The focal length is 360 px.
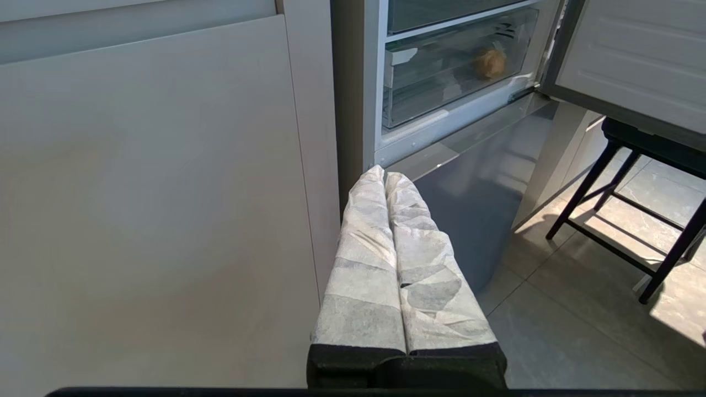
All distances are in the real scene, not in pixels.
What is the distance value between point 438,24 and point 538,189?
1048 millimetres

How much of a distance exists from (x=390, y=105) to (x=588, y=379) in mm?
1137

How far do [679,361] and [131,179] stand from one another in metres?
1.648

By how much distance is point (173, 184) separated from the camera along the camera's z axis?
1.455 ft

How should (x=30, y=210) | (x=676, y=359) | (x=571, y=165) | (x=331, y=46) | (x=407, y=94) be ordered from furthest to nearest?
(x=571, y=165) → (x=676, y=359) → (x=407, y=94) → (x=331, y=46) → (x=30, y=210)

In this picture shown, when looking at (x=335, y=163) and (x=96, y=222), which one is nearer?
(x=96, y=222)

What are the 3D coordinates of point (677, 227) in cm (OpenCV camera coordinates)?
(147.6, 11.7, 158.7)

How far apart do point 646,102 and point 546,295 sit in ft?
2.798

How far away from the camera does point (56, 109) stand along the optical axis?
335 millimetres

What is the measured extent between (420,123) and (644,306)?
4.177 feet

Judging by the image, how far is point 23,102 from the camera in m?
0.319

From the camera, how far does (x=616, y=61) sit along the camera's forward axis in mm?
723

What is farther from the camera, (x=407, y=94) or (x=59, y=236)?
(x=407, y=94)

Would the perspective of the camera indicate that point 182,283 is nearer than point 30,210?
No

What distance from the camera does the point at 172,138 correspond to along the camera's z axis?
16.36 inches

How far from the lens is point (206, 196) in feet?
1.577

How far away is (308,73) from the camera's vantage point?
1.602ft

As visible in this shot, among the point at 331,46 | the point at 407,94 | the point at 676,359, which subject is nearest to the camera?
the point at 331,46

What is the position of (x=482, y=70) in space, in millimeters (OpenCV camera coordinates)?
(291, -285, 775)

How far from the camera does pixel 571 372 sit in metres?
1.146

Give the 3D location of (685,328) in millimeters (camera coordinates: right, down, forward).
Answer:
(1203, 451, 1262)

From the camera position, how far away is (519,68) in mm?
853

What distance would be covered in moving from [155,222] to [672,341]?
1.637m
